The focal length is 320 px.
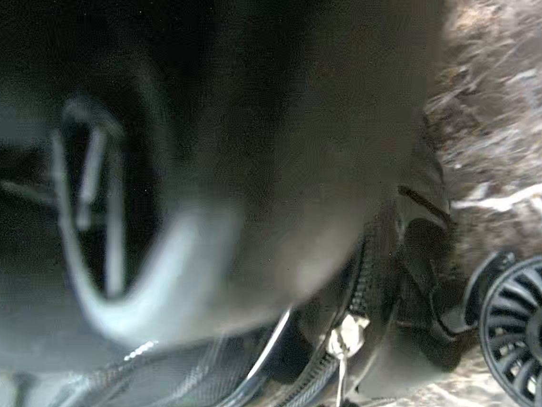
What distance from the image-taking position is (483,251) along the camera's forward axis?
0.151 m

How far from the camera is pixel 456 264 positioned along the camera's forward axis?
6.38 inches

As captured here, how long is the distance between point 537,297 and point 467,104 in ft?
0.445

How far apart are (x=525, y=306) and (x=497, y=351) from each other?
0.064 feet

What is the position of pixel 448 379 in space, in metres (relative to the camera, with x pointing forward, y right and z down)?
(0.145, 0.091, 0.084)

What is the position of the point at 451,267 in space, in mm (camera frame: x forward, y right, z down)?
(163, 102, 34)

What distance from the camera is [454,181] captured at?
18.1 cm

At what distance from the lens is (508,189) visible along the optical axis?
15.1 centimetres

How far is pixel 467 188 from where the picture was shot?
173 mm

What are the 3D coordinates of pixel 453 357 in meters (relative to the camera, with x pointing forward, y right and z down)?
(0.132, 0.085, 0.067)

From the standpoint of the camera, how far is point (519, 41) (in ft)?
0.574

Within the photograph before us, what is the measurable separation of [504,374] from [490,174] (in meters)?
0.104

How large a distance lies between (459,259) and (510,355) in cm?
6.7

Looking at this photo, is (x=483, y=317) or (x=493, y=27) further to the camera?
(x=493, y=27)

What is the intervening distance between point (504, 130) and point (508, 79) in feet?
0.105

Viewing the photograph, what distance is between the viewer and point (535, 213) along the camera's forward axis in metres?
0.136

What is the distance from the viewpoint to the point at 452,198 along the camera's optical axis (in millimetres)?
179

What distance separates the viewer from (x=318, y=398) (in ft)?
0.331
